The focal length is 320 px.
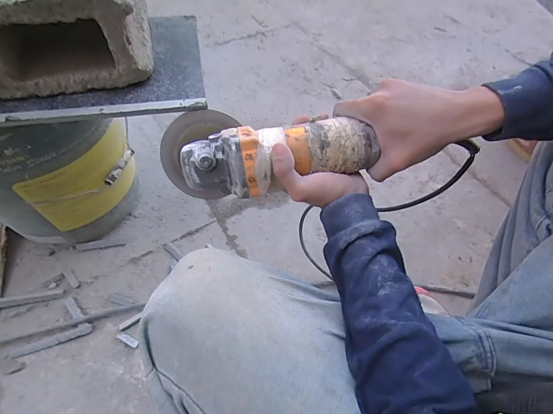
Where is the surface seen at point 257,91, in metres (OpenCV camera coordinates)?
(-0.056, -0.341, 0.935)

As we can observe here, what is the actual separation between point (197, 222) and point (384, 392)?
50.1cm

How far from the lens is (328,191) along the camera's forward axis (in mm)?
314

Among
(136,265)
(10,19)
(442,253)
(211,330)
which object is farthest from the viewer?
(442,253)

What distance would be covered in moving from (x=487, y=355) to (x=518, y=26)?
5.079 ft

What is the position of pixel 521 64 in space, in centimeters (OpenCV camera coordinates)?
(89.9, -52.2, 116.1)

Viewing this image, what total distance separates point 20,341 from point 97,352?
0.410ft

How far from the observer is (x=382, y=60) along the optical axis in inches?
41.51

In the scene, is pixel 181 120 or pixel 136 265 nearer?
pixel 181 120

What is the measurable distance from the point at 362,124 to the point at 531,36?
1.44 metres

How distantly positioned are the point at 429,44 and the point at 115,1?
1145 mm

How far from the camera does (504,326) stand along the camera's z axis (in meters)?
0.30

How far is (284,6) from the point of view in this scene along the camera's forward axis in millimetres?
1243

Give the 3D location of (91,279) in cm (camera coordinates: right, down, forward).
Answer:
(-33.9, 13.3, 57.8)

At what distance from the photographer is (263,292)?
0.26 meters

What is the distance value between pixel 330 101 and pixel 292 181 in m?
0.69

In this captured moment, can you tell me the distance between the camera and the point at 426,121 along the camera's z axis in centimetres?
29.2

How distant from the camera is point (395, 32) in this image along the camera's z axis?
1.12m

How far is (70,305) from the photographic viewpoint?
0.55 metres

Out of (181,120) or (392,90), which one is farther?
(181,120)

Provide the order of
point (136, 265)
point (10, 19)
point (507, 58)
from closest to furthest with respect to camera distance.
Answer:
point (10, 19)
point (136, 265)
point (507, 58)

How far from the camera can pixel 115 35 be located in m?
0.31

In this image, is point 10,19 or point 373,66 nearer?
point 10,19
